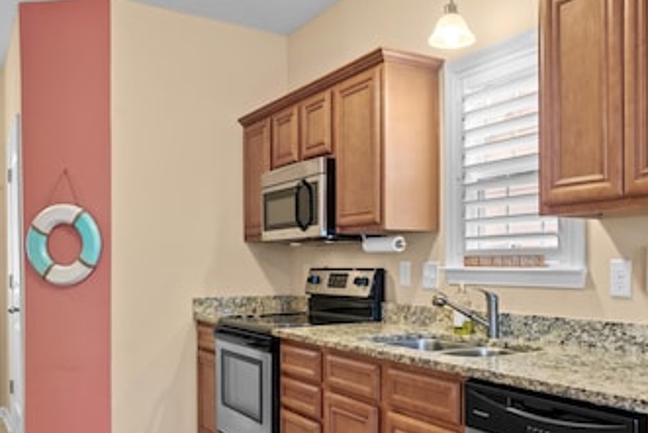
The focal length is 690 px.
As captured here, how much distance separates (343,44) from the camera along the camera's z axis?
413 cm

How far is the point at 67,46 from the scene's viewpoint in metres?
4.34

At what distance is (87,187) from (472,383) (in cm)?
297

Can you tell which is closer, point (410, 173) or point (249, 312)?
point (410, 173)

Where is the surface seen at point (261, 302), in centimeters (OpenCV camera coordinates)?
(-40, 57, 465)

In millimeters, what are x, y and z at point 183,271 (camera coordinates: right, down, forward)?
(-860, 346, 4439)

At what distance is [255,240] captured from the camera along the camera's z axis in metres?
4.49

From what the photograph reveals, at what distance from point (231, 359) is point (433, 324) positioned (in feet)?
3.74

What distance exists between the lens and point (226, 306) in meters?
4.53

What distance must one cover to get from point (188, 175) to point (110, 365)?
4.05 feet

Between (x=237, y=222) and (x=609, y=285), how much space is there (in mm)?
2809

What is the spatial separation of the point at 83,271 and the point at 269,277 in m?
1.14

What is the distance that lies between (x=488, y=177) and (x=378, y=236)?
826mm

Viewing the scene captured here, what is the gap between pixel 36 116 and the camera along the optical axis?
4.31 metres

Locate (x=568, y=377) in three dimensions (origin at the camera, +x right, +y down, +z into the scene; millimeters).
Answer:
(652, 428, 1759)

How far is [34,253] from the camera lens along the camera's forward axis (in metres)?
4.22

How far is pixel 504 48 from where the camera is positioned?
2.82m

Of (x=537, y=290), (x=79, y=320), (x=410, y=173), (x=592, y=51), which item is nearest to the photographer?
(x=592, y=51)

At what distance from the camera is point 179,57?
4.50 metres

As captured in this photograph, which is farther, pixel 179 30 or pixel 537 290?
pixel 179 30

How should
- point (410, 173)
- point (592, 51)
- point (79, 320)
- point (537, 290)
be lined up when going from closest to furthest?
1. point (592, 51)
2. point (537, 290)
3. point (410, 173)
4. point (79, 320)

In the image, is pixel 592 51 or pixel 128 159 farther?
pixel 128 159

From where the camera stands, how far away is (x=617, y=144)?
6.34 feet
